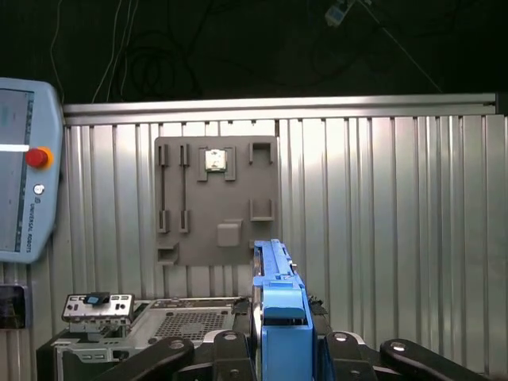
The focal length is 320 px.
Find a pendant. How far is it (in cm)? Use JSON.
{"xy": [24, 167], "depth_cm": 50.1}
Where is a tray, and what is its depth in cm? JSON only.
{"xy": [214, 198], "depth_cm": 52.9}
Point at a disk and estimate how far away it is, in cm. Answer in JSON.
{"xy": [279, 305], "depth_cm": 13.2}
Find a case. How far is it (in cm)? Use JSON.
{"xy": [159, 321], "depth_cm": 44.4}
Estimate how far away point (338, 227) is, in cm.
53.9
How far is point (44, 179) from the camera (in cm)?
49.8
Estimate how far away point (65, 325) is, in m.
0.54
